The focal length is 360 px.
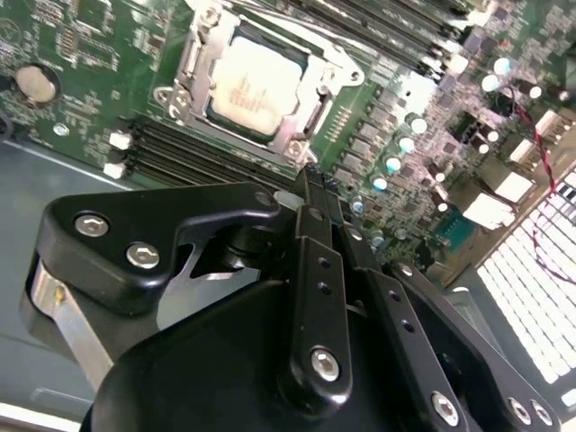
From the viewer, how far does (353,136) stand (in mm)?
213

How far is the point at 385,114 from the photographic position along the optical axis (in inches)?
7.82

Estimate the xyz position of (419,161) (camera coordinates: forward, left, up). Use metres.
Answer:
(0.220, -0.082, 0.033)

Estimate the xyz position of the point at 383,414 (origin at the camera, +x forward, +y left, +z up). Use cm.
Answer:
(6.6, -1.8, -3.8)

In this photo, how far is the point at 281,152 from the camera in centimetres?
21.4

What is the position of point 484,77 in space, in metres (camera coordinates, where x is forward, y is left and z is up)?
(0.187, -0.105, 0.072)

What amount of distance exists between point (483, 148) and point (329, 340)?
0.593 feet

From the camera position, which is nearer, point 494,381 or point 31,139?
point 494,381

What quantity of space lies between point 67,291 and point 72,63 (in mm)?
178

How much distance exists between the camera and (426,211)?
238 mm

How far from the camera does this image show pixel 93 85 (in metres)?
0.20

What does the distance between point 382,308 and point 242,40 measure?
0.15 meters

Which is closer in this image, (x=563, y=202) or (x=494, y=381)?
(x=494, y=381)

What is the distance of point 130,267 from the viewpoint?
6.8cm

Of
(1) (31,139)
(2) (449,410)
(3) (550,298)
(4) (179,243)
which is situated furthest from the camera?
(1) (31,139)

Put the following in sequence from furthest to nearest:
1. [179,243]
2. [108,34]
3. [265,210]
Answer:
[108,34] > [265,210] > [179,243]

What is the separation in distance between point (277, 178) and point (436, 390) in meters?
0.17

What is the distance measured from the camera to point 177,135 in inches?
8.42

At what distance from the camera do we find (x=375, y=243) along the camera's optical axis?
0.798 ft

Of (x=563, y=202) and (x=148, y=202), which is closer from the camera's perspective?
(x=148, y=202)

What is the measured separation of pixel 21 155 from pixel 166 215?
0.610ft

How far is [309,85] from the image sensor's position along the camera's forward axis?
19.2cm

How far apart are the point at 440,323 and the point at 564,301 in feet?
0.34
